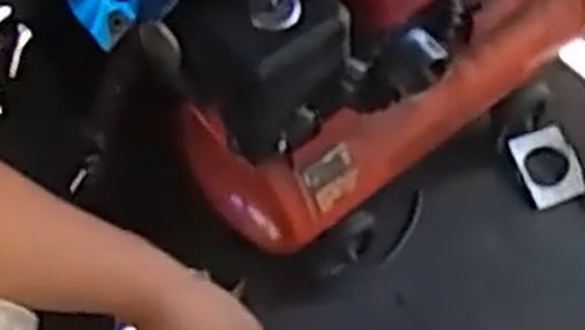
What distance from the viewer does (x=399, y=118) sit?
1.60m

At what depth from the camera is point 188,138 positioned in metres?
1.55

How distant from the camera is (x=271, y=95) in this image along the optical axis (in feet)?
3.48

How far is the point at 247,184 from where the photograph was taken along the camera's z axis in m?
1.55

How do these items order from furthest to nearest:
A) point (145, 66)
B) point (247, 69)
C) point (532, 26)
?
point (532, 26)
point (145, 66)
point (247, 69)

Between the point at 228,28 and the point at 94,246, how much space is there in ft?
1.39

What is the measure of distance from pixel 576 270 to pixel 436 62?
0.63 meters

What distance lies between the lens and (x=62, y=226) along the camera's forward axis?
625mm

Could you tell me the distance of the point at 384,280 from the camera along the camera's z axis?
1704 millimetres

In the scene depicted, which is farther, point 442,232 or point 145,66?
point 442,232

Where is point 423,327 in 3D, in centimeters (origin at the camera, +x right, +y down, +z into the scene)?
(19.7, 24.6, 169.6)

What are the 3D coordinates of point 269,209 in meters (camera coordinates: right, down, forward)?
(-0.032, 0.062, 1.552)

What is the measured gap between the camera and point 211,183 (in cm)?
158.4

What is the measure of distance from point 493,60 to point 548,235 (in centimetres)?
32.6

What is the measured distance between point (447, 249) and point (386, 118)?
269mm

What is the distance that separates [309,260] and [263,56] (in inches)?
29.08

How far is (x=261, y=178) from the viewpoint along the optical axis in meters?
1.52

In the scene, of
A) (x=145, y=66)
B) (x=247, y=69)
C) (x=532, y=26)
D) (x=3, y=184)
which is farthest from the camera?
(x=532, y=26)

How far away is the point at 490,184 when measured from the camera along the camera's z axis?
1.74 metres

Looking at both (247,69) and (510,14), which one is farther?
(510,14)

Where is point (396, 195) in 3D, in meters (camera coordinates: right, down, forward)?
(0.160, 0.047, 1.732)

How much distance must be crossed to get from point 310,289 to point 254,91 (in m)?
0.72

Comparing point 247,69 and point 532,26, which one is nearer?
point 247,69
